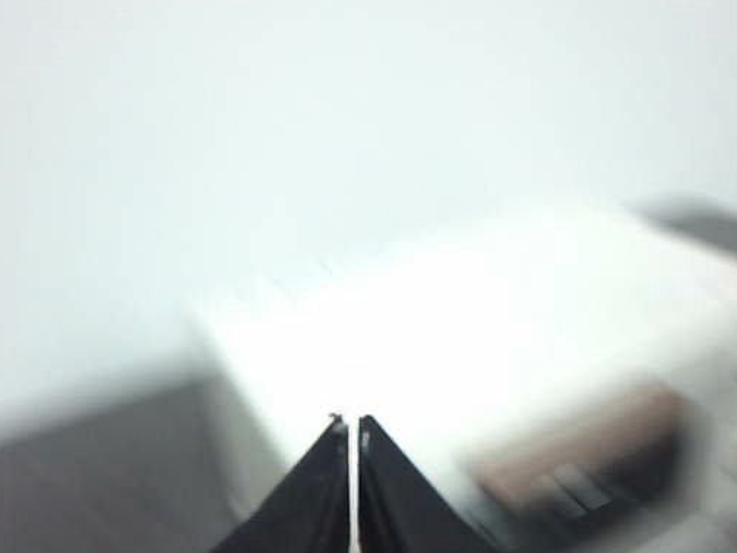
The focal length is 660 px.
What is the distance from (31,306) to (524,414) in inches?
21.66

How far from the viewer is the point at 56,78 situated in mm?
608

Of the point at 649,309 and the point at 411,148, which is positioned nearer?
the point at 649,309

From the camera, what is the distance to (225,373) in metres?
0.416

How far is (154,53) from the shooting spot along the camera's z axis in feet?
2.089

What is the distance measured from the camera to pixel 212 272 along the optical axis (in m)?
0.756

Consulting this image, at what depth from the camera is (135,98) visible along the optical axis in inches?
25.39

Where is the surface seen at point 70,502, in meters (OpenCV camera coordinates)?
(-0.264, 0.201, 0.587)

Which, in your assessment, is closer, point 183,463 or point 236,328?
point 236,328

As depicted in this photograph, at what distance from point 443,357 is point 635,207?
2.380ft

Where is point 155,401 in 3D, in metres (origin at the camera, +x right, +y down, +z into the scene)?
(-0.235, 0.138, 0.730)

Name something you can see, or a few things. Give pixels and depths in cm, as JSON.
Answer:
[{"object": "oven", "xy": [490, 350], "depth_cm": 39.4}]

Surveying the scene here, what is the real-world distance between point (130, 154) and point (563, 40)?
0.535m

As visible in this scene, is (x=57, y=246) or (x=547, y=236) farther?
(x=57, y=246)

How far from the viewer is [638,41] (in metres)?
0.883

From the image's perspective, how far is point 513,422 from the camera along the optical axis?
1.130 feet

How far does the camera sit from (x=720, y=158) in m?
1.050

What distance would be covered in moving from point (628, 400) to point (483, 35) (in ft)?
1.767
